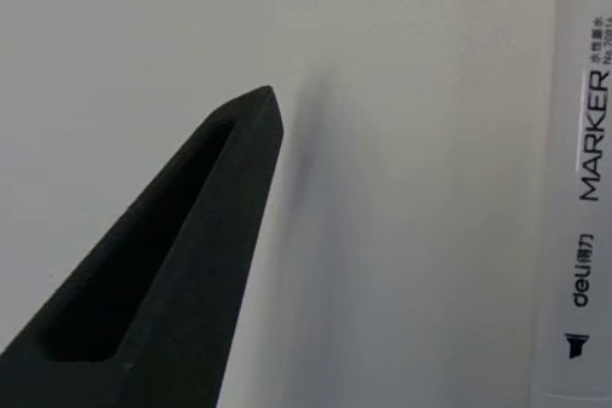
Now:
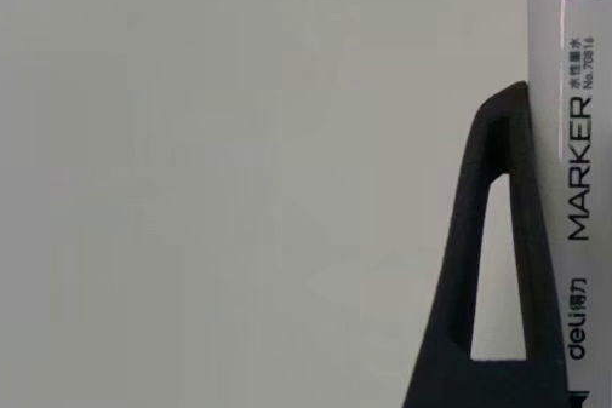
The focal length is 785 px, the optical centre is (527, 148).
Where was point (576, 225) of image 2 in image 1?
moved
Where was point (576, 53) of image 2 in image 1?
moved
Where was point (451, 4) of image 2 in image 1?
out of view
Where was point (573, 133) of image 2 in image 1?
moved
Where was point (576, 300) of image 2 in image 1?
moved
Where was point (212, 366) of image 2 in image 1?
out of view
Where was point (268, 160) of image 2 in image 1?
out of view
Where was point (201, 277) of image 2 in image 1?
out of view
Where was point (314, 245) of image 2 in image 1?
out of view
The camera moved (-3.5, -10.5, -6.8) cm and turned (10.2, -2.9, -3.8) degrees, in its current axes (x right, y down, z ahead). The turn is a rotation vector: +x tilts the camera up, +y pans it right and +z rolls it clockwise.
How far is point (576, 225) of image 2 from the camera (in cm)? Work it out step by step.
Same point in image 1: it moved, so can't triangulate
Depth ≈ 11.7 cm
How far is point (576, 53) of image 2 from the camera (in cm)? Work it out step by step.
Same point in image 1: it moved, so can't triangulate
Depth ≈ 11.5 cm
